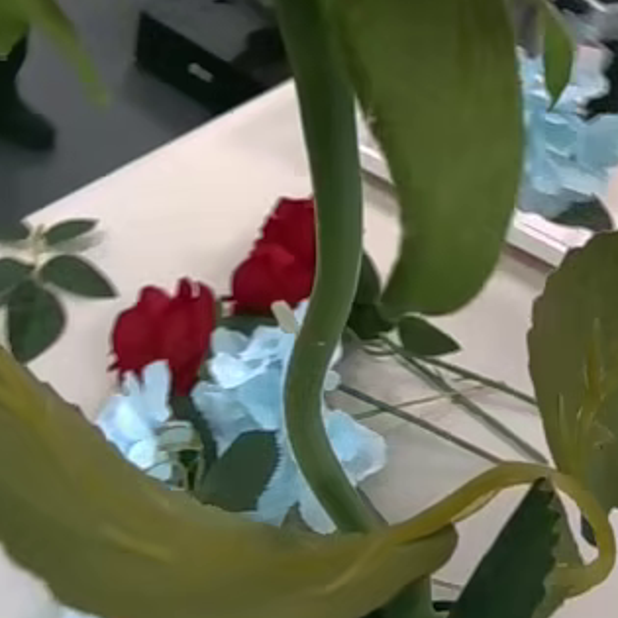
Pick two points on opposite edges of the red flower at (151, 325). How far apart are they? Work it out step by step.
Physical size ≈ 6.3 cm
Edges: (119, 315), (209, 344)
Apparent size = √((209 - 119)² + (344 - 315)²) = 95 px
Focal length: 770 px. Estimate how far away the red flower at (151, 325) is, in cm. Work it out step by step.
Distance from the camera = focal length × physical size / apparent size = 770 × 6.3 / 95 = 51.1 cm
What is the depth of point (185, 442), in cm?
42.2
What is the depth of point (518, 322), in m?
0.743
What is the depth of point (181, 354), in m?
0.487
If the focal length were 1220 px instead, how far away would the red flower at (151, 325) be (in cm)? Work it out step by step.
Distance from the camera = focal length × physical size / apparent size = 1220 × 6.3 / 95 = 80.9 cm
